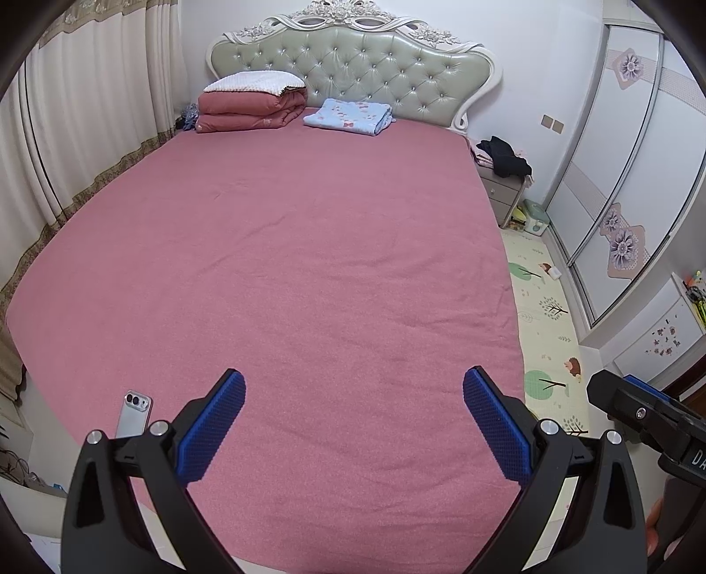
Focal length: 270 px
Depth of the spot at pixel 346,141 minus depth of the spot at pixel 486,339 (cm)? Leave out the unit.
64.2
Depth of the spot at pixel 549,329 minus depth of the spot at pixel 433,503 (cm)? Leave out the unit.
90.4
Depth of the spot at pixel 540,168 minus depth of the spot at pixel 396,217 (cm)? Leave out the unit.
81.8
The spot at pixel 409,491 is how far from the camera (cm)? Leave out the unit.
35.2
If you measured straight from the spot at pixel 396,217 to the spot at pixel 549,329 with a ruler, what would you get (cm)? Leave out the unit.
114.7
